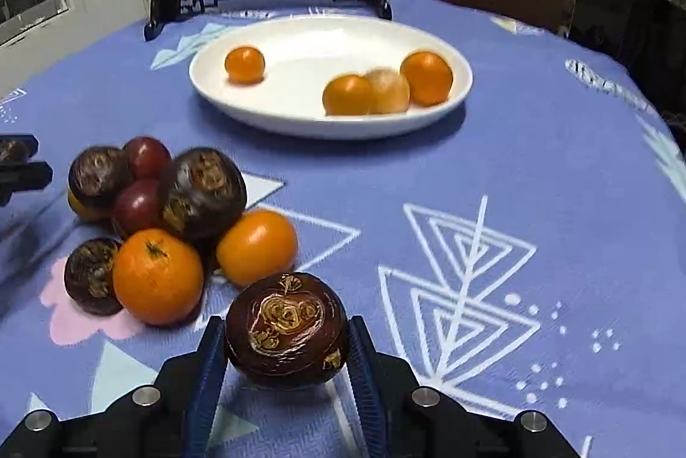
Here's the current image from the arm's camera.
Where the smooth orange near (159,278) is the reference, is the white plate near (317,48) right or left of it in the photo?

Right.

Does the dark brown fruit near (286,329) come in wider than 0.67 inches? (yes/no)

Yes.

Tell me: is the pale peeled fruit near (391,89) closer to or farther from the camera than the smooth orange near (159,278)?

Farther.

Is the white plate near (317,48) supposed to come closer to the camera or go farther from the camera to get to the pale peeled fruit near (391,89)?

Closer.

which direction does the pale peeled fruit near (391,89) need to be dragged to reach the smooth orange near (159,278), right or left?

Left.

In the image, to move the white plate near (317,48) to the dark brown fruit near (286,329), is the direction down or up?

Down.

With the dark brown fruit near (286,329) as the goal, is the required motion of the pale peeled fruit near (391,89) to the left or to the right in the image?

Left.

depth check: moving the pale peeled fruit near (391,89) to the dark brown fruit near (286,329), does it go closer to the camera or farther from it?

Closer.

